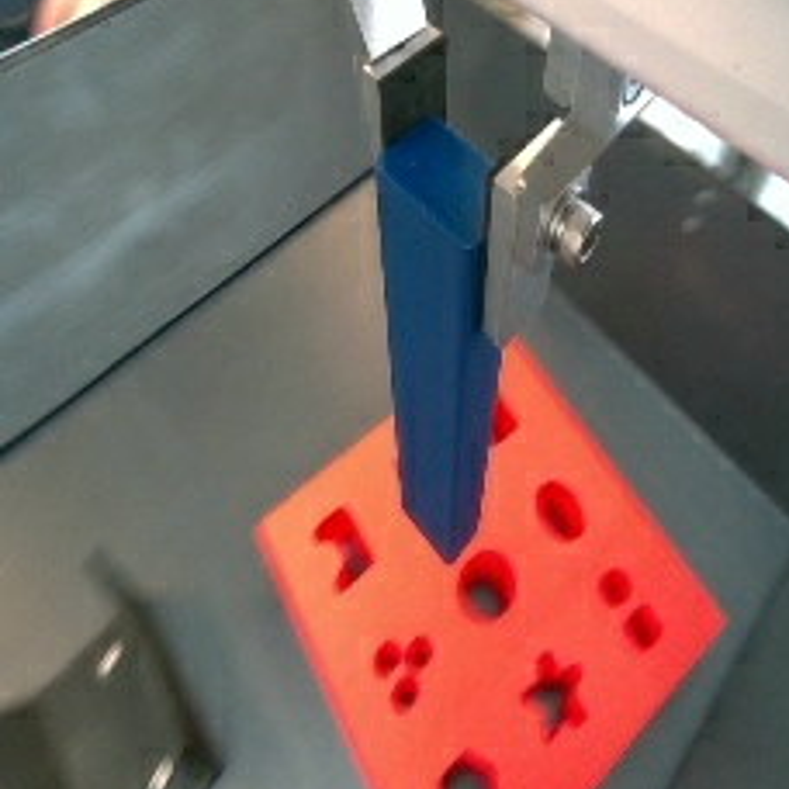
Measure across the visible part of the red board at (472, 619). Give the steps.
True size ≈ 23.2 cm
Edge pixels: (340, 717), (636, 499)
Size in pixels = √((636 − 340)² + (717 − 499)²) = 368 px
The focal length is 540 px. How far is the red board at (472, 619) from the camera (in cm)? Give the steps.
Depth = focal length × true size ÷ size in pixels = 540 × 23.2 ÷ 368 = 34.0 cm
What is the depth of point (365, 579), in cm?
36.8
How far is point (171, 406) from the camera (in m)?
0.485
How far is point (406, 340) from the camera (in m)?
0.172
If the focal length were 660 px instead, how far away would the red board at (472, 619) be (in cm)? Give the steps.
Depth = focal length × true size ÷ size in pixels = 660 × 23.2 ÷ 368 = 41.6 cm
